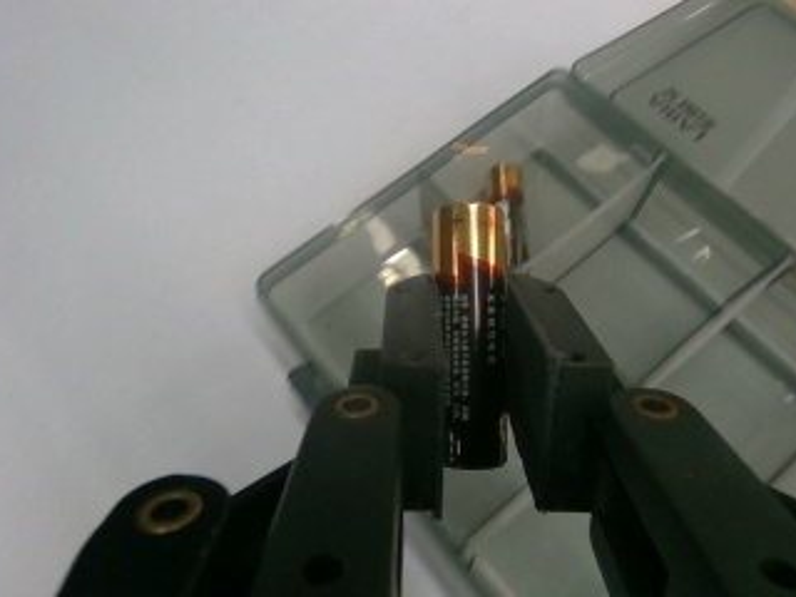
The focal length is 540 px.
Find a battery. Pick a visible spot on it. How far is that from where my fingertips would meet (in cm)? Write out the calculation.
Where the fingertips would meet: pixel (462, 329), depth ≈ 11.2 cm
Battery: pixel (468, 254), depth ≈ 9.9 cm
Forward = object depth − fingertip depth = 9.9 − 11.2 = -1.3 cm
Right of the fingertips ≈ 0.0 cm
Down from the fingertips ≈ -1.4 cm
Total distance = √(forward² + right² + down²) = √((-1.3)² + 0.0² + (-1.4)²) = 1.9 cm
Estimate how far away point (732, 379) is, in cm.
18.5
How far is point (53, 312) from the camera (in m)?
0.210
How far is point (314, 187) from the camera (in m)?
0.225
